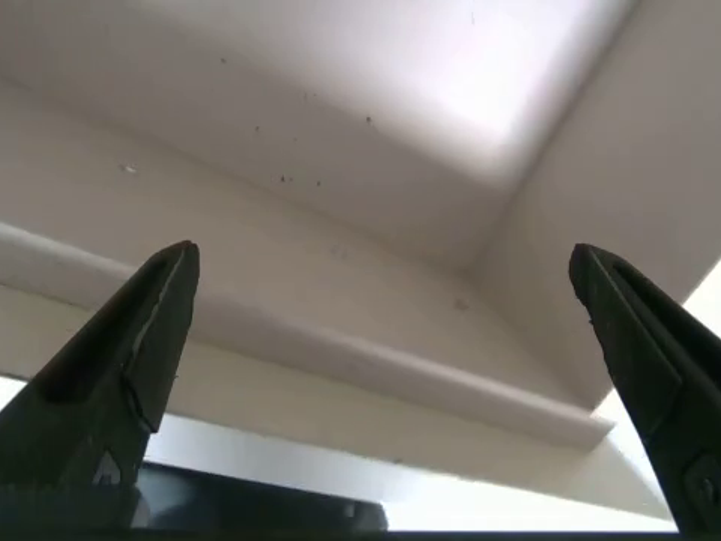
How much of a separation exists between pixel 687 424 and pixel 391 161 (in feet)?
0.70

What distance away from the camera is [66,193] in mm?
172

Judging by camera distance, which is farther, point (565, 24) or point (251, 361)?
point (565, 24)

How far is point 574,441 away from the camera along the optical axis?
0.704ft

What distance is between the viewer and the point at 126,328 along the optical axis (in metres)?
0.09

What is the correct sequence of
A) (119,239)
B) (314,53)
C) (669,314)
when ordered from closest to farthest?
(669,314) → (119,239) → (314,53)

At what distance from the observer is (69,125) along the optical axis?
8.54 inches

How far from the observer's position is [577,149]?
0.26 meters

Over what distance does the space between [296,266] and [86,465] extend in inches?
5.57

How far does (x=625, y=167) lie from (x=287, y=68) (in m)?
0.17

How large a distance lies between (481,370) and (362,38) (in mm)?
170

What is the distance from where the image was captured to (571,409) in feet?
0.69

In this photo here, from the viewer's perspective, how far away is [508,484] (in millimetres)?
176

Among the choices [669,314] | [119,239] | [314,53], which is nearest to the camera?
[669,314]

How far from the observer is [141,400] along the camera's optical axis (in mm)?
88

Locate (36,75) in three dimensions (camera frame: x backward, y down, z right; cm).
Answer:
(-22.2, -9.0, -15.0)

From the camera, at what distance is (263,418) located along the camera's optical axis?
0.493 feet

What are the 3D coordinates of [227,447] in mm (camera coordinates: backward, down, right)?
(-144, 52, -40)

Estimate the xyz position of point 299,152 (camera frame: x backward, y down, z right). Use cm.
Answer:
(-26.2, -6.3, -3.3)

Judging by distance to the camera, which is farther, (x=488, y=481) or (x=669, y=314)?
(x=488, y=481)

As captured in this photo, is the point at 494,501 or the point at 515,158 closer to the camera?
the point at 494,501

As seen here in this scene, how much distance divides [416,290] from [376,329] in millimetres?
60

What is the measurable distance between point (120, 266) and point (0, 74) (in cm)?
14.2
